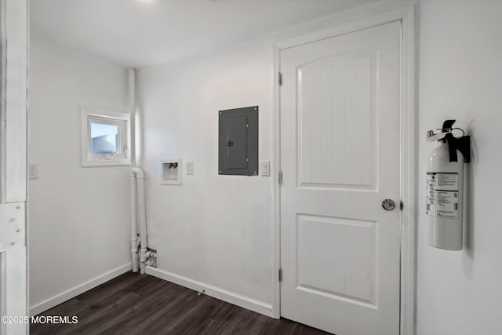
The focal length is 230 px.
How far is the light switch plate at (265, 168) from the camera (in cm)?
189.9
